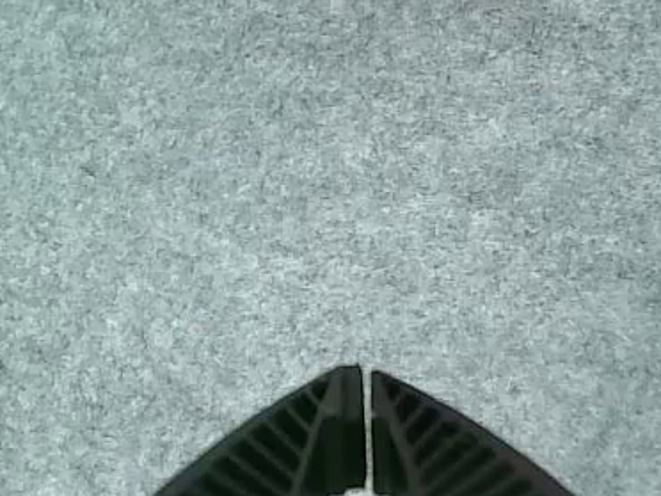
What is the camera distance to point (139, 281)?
29.9 centimetres

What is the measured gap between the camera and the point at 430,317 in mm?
249

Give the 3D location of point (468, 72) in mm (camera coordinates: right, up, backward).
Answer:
(45, 58, -259)

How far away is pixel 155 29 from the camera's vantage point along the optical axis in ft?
1.04

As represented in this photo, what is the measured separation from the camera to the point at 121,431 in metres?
0.29

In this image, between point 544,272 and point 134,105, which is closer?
point 544,272

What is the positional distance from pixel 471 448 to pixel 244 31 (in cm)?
22.6

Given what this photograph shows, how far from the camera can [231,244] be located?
0.935 ft

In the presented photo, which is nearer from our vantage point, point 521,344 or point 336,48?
point 521,344

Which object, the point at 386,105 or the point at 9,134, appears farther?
the point at 9,134

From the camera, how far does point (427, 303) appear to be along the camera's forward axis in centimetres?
25.0

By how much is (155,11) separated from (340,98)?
9.1 centimetres

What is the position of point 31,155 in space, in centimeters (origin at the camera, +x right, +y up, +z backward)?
(-11.8, 3.7, -33.2)

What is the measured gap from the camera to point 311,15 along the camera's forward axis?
0.948 feet

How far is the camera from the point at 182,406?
0.28m

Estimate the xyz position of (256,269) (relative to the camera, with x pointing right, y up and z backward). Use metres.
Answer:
(-0.025, -0.007, -0.279)

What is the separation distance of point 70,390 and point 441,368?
5.53 inches

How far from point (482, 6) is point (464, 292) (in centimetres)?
9.5

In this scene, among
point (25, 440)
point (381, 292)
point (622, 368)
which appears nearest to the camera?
point (622, 368)

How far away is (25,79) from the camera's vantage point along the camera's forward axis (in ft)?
1.12

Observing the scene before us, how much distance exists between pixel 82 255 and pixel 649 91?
20.9 cm

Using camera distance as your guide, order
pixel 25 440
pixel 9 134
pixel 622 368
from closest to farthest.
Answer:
1. pixel 622 368
2. pixel 25 440
3. pixel 9 134

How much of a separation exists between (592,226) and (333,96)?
10.1cm
